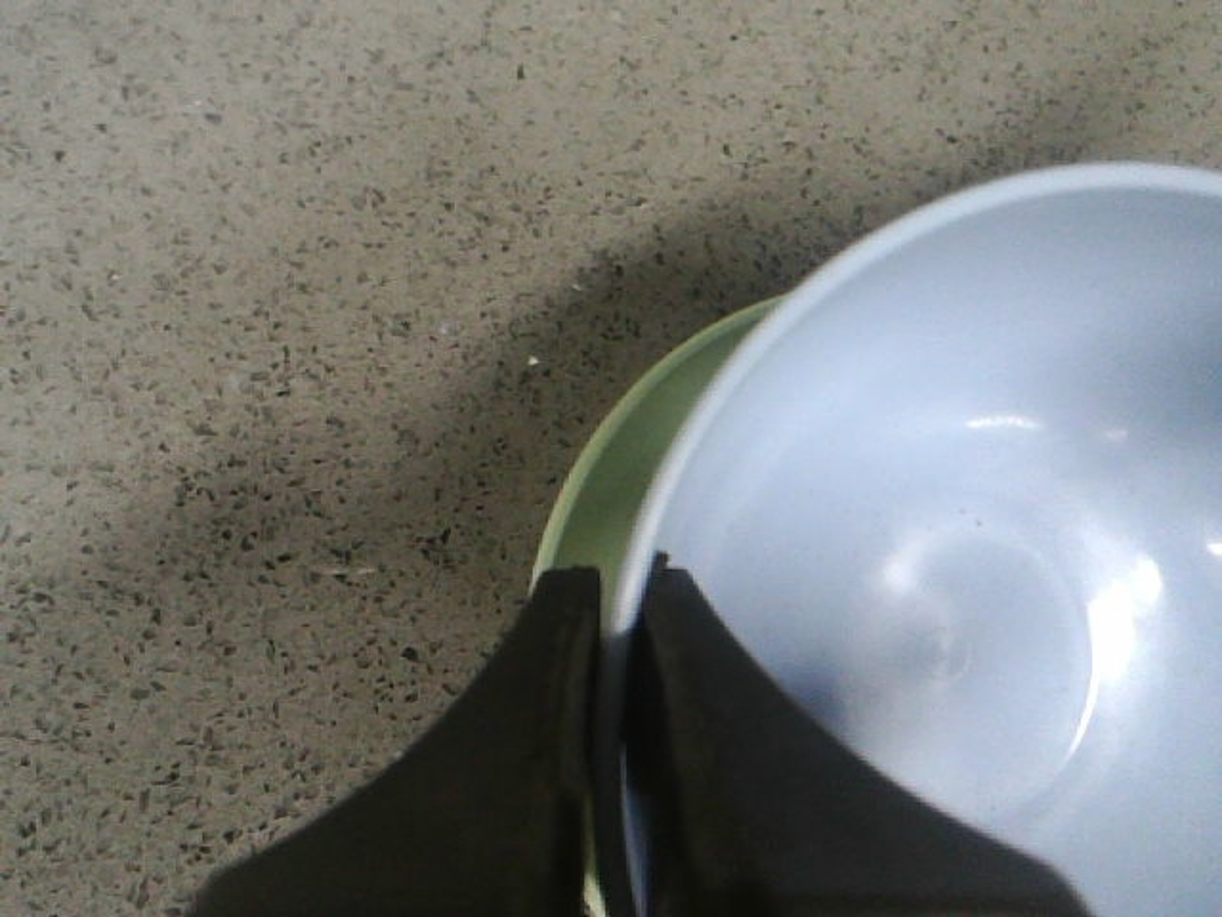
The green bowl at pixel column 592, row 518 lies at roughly 0.185 m from the camera.
